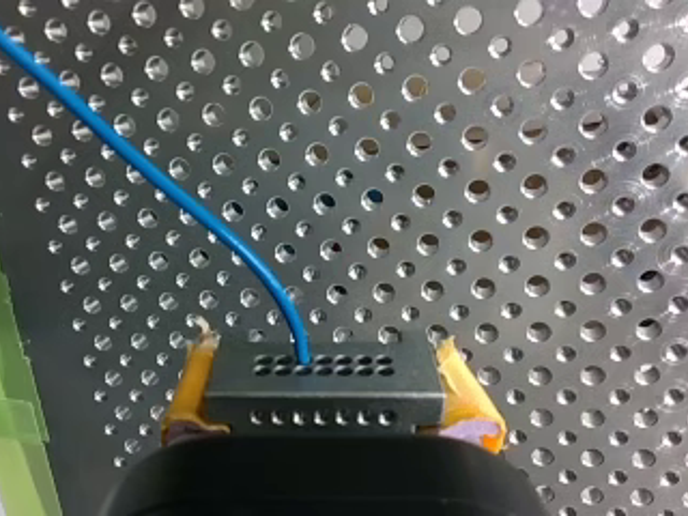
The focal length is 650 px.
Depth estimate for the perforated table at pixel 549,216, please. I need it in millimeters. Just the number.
248
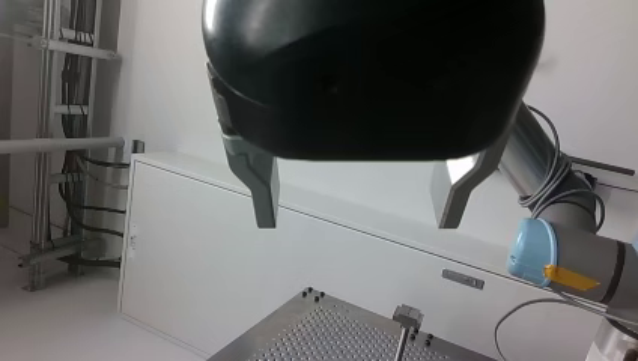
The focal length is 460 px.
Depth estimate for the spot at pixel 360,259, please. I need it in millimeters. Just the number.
1448
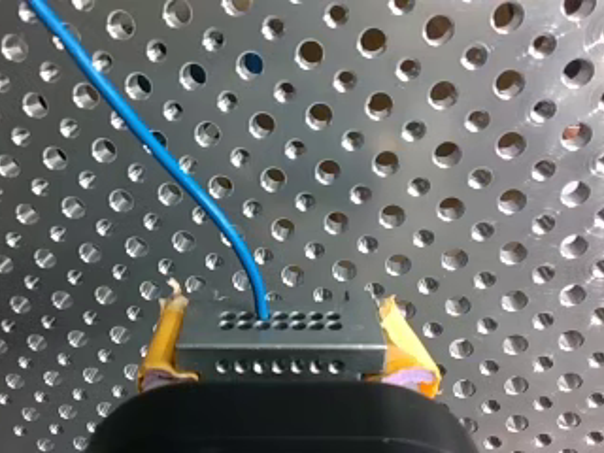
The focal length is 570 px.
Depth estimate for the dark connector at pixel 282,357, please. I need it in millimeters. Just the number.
109
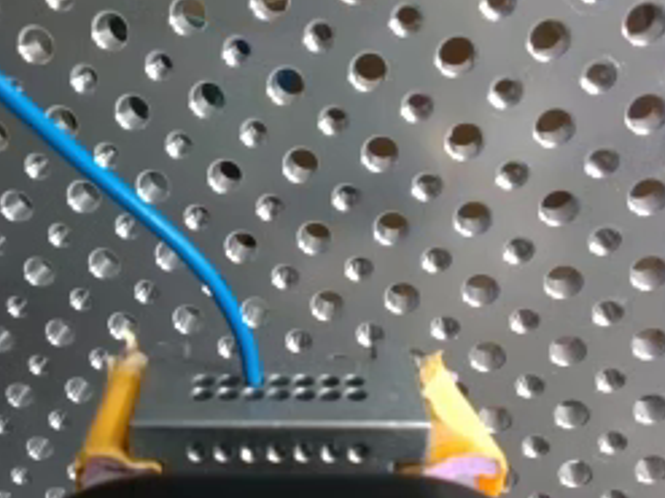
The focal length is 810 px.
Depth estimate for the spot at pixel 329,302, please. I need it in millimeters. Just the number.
225
